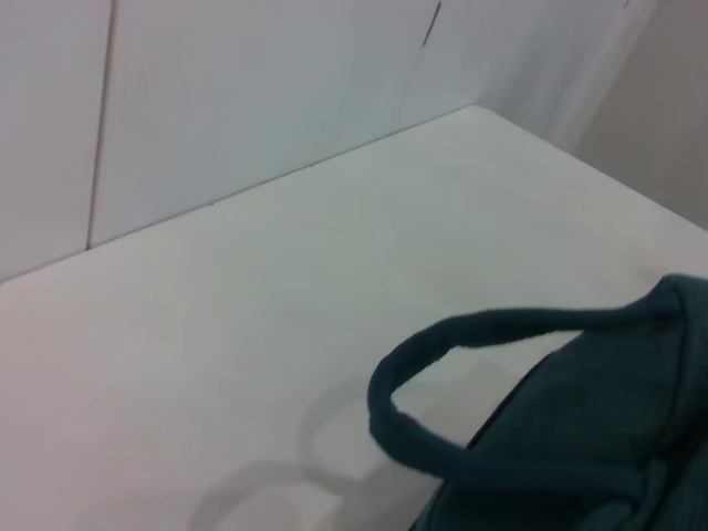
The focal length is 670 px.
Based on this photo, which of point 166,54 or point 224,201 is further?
point 224,201

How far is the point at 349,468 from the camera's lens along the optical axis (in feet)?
1.27

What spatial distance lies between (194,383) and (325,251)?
18.0cm

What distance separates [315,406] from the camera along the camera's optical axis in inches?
16.36

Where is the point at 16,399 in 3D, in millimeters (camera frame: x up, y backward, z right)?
(-68, -355, -172)

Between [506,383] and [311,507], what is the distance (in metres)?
0.19

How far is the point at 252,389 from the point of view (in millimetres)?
411

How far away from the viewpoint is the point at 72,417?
357 millimetres

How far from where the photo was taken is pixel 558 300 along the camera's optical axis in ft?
1.96

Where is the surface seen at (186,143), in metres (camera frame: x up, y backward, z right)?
(0.087, -0.464, -0.110)

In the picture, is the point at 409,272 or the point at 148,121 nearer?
the point at 148,121

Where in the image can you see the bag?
(597, 443)

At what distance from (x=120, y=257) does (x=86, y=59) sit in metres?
0.14

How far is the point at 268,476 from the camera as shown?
36.8cm

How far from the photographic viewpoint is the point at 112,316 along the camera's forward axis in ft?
1.37

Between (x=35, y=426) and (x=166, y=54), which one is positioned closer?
(x=35, y=426)

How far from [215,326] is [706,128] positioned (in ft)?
4.78

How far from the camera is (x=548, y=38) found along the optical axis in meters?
0.98
